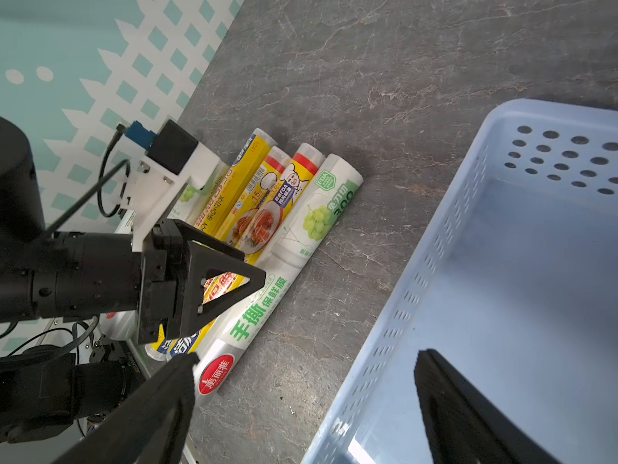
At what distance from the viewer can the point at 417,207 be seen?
277 mm

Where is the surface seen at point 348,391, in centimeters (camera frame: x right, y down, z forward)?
(2.6, 10.1, 17.9)

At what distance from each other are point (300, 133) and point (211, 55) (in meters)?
0.416

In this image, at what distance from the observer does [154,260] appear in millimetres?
173

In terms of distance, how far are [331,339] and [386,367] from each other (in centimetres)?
6.0

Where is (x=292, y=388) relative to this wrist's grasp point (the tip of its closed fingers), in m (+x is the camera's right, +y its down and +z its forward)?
(-0.016, 0.108, 0.186)

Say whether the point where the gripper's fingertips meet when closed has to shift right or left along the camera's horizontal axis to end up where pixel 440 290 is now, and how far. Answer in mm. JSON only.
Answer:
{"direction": "right", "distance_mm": 123}

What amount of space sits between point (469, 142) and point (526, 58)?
98mm

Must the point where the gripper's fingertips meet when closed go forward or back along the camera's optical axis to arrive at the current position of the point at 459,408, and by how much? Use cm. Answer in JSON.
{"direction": "back", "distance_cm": 2.4}

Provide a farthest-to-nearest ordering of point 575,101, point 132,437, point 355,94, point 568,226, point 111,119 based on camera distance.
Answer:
point 111,119, point 355,94, point 575,101, point 568,226, point 132,437

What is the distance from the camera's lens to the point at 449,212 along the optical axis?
19.2 centimetres

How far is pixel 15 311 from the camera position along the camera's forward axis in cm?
15.3

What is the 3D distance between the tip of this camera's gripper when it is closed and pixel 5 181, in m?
0.152

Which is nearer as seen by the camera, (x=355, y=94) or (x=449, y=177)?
(x=449, y=177)

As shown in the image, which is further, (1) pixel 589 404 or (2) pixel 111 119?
(2) pixel 111 119

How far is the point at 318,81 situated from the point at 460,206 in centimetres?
28.8

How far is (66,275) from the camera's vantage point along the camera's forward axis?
0.163 metres

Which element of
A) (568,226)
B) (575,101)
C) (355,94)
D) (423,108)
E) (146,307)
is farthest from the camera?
(355,94)

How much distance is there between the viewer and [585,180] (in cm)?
19.7

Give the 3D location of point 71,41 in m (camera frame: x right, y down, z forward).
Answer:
(-0.415, -0.310, 0.432)

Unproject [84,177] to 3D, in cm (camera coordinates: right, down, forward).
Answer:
(-46.2, -10.4, 51.9)

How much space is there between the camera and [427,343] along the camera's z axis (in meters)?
0.237

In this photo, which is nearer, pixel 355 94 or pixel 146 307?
pixel 146 307

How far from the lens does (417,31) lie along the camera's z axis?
33.6cm

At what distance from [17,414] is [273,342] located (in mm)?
276

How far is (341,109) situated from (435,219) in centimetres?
23.4

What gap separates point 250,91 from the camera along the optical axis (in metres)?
0.465
